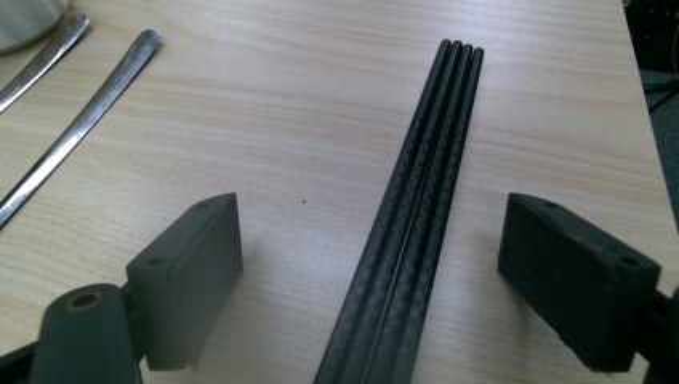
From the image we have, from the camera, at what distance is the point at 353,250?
0.106m

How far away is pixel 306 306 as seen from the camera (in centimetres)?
9.8

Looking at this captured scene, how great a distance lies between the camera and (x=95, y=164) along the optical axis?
0.122 m

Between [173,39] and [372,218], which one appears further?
[173,39]

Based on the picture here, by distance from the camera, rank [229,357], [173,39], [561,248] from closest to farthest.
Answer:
[561,248] → [229,357] → [173,39]

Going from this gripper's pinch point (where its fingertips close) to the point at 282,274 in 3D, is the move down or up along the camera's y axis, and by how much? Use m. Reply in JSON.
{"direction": "down", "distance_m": 0.018}

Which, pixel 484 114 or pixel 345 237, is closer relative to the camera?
pixel 345 237

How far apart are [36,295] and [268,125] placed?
8.7 cm

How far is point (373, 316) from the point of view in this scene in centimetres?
9.4

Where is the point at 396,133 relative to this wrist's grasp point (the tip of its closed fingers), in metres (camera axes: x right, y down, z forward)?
(0.012, -0.028, 0.015)

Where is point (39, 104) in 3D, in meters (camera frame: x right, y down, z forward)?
(-0.118, -0.034, 0.136)

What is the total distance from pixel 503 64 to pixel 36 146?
0.603ft

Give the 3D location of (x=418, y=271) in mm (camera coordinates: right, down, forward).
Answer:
(23, 23, 100)

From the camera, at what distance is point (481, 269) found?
0.103 meters

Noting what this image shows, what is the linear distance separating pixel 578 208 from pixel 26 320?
0.554 ft

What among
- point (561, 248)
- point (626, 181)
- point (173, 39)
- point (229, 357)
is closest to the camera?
point (561, 248)

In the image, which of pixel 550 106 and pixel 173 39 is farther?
pixel 173 39

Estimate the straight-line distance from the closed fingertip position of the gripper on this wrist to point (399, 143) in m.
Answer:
0.030

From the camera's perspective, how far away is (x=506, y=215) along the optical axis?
8.6 centimetres

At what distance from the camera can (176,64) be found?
0.480 feet

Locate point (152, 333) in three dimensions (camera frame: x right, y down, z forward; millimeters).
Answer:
(-30, 23, 57)

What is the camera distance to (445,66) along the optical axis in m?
0.141

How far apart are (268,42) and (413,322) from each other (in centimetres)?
12.8

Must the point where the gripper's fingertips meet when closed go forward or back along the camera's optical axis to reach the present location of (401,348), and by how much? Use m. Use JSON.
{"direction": "back", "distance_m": 0.023}

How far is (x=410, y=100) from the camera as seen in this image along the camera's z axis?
0.135 metres

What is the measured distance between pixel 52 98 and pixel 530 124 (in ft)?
0.612
